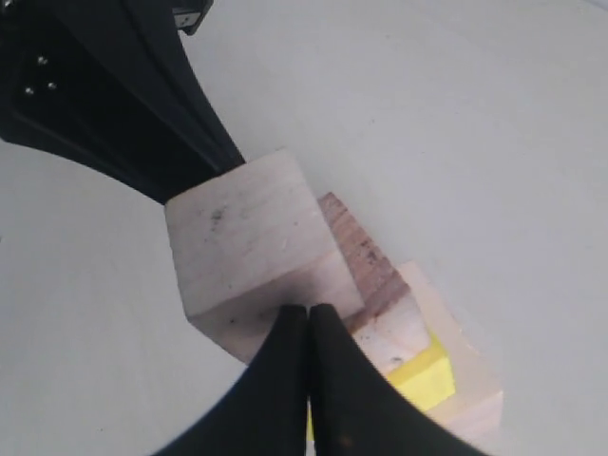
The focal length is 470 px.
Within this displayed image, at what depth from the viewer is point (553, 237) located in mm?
332

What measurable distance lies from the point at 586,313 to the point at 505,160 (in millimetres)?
134

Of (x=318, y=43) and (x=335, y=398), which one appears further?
(x=318, y=43)

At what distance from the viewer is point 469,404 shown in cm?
21.7

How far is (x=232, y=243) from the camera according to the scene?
11.9 cm

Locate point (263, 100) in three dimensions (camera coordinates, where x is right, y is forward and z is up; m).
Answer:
(-0.043, 0.520, 0.122)

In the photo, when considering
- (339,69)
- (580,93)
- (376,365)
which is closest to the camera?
(376,365)

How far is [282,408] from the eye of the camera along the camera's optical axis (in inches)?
2.88

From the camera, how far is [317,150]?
0.452 m

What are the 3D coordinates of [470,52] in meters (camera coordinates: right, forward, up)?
(0.164, 0.460, 0.153)

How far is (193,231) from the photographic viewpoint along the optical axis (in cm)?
12.6

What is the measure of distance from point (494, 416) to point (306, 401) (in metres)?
0.191

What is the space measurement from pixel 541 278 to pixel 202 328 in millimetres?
277

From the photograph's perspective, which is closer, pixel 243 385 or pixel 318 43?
pixel 243 385

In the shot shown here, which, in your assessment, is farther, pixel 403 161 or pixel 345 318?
pixel 403 161

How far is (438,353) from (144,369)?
0.276 m

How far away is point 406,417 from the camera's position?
7.0cm

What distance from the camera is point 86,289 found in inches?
17.46

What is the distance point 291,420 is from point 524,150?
0.366m

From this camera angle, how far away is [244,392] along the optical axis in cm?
7.8

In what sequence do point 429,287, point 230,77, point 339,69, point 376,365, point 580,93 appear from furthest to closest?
point 230,77 → point 339,69 → point 580,93 → point 429,287 → point 376,365

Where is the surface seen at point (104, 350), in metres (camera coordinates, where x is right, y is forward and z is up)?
(-0.167, 0.398, -0.118)

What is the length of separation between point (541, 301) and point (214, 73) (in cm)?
44.2
